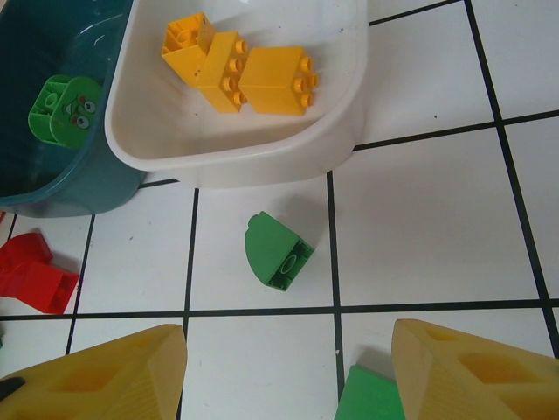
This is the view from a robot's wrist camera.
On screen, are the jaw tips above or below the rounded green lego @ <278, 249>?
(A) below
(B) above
(A)
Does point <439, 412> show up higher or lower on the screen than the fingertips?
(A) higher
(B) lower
(B)
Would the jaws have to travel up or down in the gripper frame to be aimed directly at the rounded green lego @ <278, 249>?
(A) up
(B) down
(B)
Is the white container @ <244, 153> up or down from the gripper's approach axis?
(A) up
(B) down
(A)
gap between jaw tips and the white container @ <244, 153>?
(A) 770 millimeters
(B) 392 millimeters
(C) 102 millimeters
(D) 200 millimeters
(C)
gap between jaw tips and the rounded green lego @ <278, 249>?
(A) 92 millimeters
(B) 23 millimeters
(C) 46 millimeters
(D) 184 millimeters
(A)
